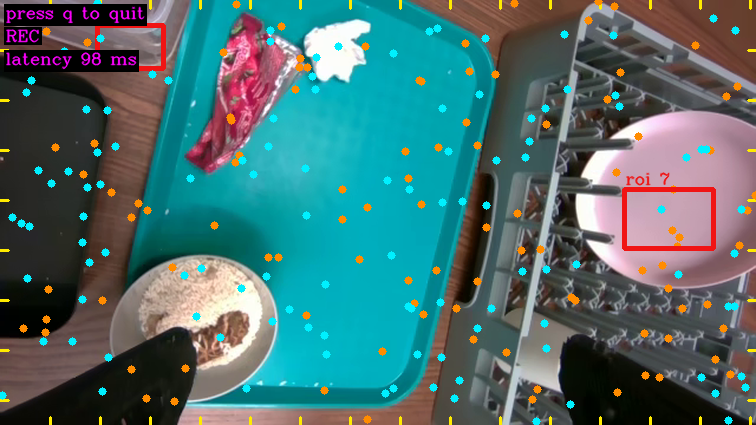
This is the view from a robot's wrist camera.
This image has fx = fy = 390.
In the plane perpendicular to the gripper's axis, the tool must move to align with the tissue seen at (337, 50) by 3.7 centimeters to the left and 5.3 centimeters up.
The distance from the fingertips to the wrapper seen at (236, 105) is 28.1 centimeters.
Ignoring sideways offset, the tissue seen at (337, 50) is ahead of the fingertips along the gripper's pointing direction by 29.8 centimeters.
